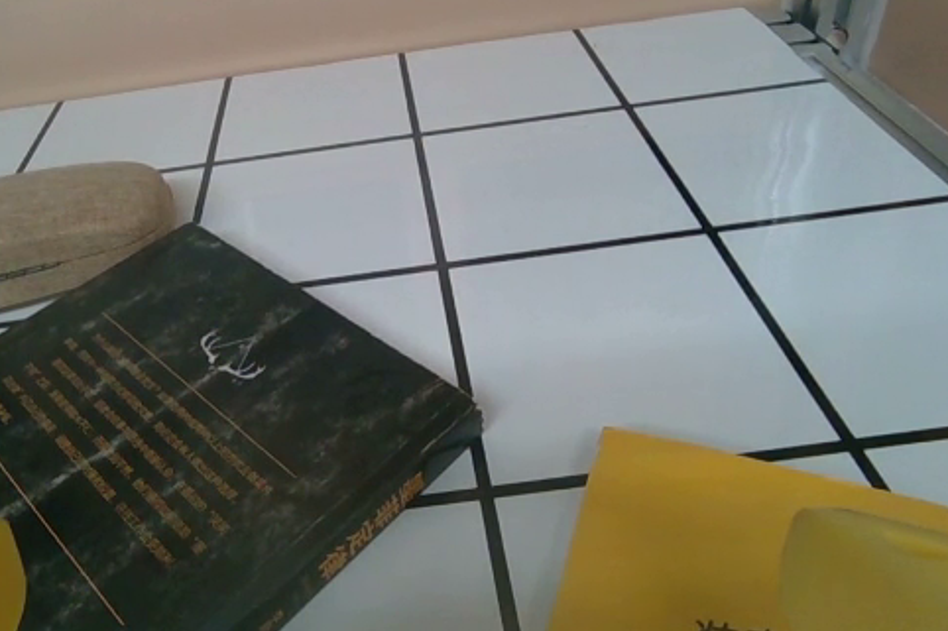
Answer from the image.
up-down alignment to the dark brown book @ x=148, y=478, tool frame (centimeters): 7.1 down
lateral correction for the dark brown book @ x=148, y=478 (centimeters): 6.6 to the left
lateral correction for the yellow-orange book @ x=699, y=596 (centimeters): 6.6 to the right
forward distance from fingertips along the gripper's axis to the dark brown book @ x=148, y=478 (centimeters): 9.4
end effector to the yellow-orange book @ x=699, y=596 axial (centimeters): 5.0
